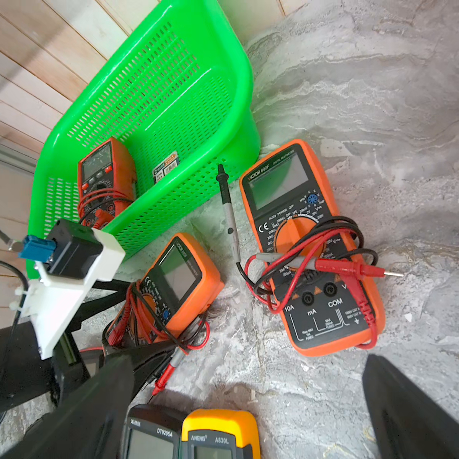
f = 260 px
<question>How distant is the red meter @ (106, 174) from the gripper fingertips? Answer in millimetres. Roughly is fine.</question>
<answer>373</answer>
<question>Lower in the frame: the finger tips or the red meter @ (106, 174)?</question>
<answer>the finger tips</answer>
